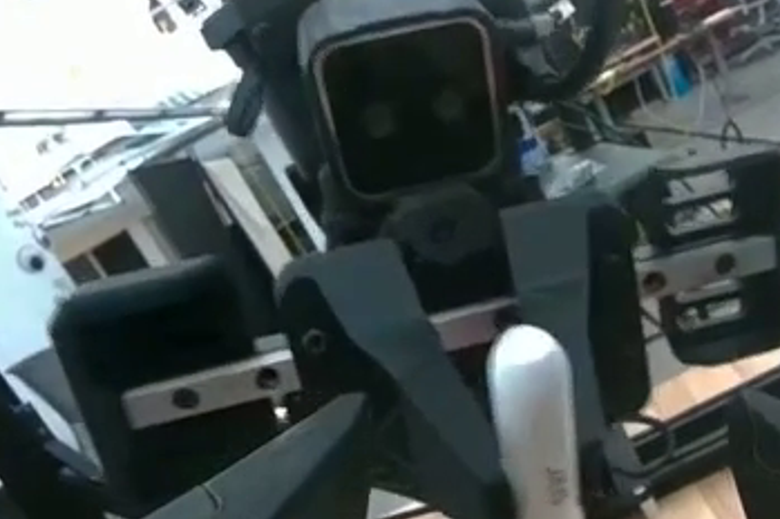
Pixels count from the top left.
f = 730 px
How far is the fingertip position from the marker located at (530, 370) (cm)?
1.8 centimeters.
